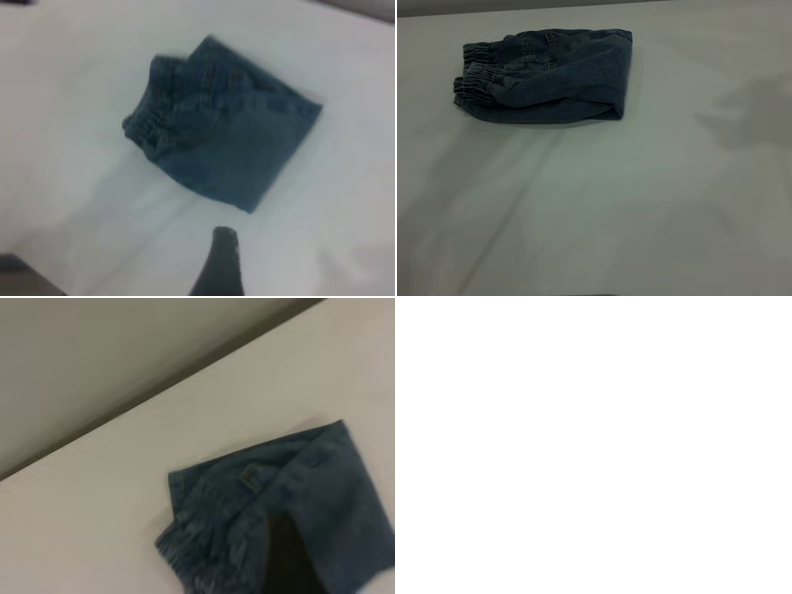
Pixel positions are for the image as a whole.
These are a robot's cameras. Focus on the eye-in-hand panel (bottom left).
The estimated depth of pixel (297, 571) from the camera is 9 cm.
